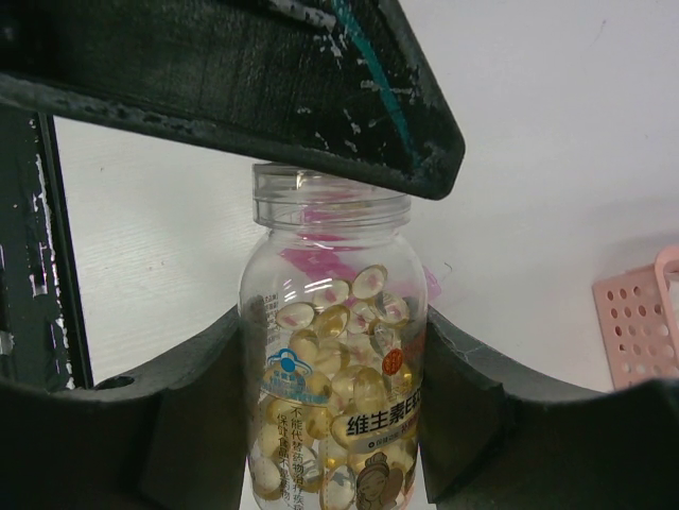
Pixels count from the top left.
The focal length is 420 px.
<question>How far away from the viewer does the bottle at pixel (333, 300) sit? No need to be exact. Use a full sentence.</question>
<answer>Seen from the camera, the bottle at pixel (333, 300) lies at a depth of 9 cm.</answer>
